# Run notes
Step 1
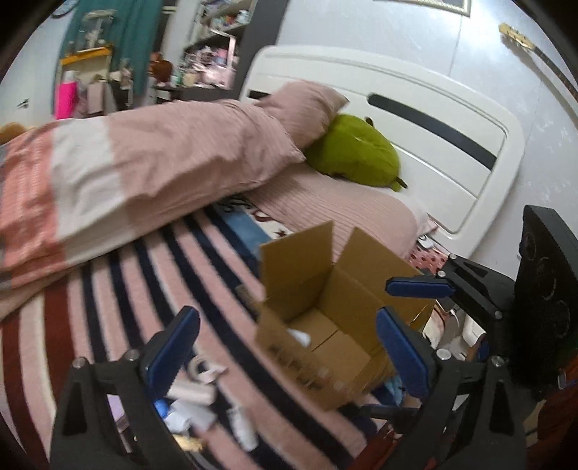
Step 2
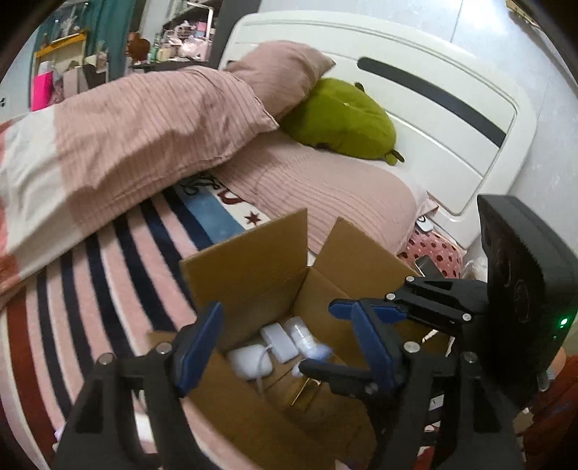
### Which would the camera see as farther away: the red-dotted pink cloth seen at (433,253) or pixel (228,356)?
The red-dotted pink cloth seen at (433,253), it's more distant.

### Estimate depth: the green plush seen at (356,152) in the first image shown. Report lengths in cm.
That's 61.4 centimeters.

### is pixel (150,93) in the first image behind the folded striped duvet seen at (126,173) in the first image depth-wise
yes

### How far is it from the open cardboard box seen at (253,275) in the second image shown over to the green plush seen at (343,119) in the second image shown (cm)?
About 49.0 centimeters, straight-line.

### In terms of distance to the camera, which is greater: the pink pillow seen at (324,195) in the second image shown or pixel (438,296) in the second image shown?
The pink pillow seen at (324,195) in the second image shown is the farther one.

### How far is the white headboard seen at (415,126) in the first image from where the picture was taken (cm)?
Approximately 60.6 centimeters.

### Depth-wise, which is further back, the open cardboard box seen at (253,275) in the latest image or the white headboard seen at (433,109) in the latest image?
the white headboard

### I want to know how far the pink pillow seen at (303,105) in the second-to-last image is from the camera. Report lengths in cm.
Roughly 52.0 centimeters.

